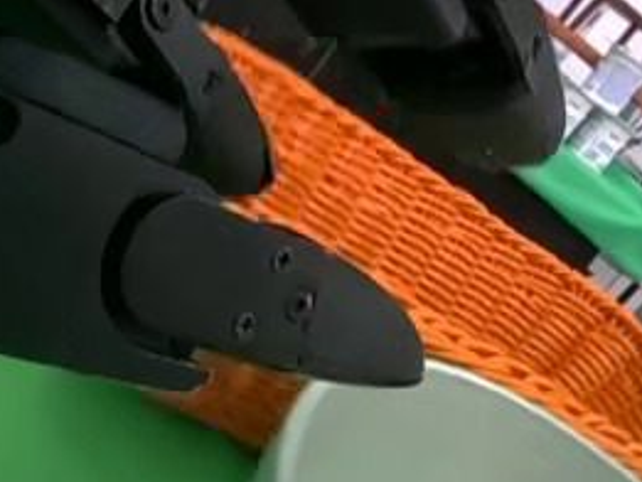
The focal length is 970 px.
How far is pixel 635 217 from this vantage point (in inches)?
39.27

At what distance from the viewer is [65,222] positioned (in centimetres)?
9.6

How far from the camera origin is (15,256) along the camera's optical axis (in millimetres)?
92

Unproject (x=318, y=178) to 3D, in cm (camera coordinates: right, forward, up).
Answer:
(-0.1, 45.4, 3.0)

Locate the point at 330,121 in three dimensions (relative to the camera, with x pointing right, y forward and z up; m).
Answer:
(0.005, 0.461, 0.058)

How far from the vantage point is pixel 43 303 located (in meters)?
0.095

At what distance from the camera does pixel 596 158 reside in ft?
3.412

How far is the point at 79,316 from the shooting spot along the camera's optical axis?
98mm

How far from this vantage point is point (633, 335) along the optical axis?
1.627 feet

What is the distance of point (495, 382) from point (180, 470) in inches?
4.11

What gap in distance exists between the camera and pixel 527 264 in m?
0.487

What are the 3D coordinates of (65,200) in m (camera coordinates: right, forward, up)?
(-0.025, 0.096, 0.004)

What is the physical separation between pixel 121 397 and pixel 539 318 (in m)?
0.235

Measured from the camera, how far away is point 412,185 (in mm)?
469
